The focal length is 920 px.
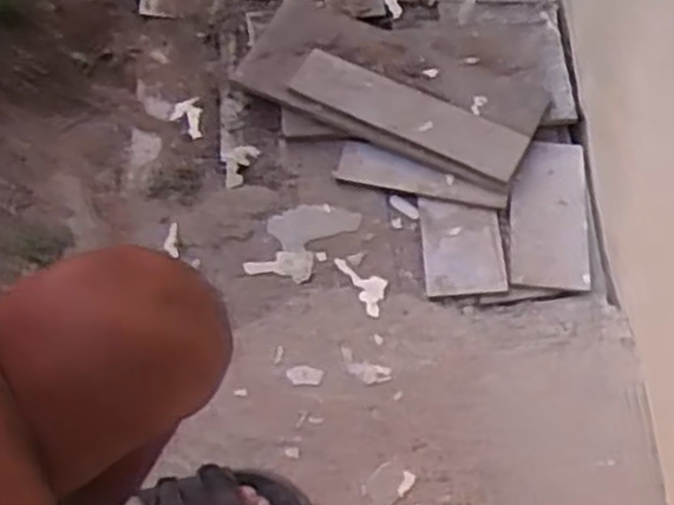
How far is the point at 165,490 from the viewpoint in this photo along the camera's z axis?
2.638 feet

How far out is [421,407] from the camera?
908 millimetres

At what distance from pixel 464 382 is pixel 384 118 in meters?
0.33

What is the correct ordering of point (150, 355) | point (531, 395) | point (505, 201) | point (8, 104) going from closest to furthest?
1. point (150, 355)
2. point (531, 395)
3. point (505, 201)
4. point (8, 104)

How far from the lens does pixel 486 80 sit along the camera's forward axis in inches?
43.50

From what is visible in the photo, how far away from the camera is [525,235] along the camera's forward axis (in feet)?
3.33

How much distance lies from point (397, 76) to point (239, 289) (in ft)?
1.07

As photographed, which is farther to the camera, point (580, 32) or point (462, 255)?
point (580, 32)

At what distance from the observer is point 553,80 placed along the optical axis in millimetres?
1103

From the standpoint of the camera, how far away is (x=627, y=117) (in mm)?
970

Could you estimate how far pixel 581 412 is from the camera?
0.90 meters

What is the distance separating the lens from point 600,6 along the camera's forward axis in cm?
103.2

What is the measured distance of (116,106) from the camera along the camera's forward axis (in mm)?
1150

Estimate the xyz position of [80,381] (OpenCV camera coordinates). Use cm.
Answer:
(-11.3, 5.7, 40.8)

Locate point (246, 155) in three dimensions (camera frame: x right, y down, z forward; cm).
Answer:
(-10.8, -11.6, 109.7)

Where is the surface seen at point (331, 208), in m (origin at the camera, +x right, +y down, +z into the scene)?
(-0.007, -0.051, 1.048)

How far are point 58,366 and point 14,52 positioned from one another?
87.5 cm

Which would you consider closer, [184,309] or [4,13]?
[184,309]

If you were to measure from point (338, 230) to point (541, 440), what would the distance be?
322 mm

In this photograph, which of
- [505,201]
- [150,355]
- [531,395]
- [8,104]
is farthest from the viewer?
[8,104]

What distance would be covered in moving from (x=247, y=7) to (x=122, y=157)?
27.0 centimetres

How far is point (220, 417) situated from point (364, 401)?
142 mm
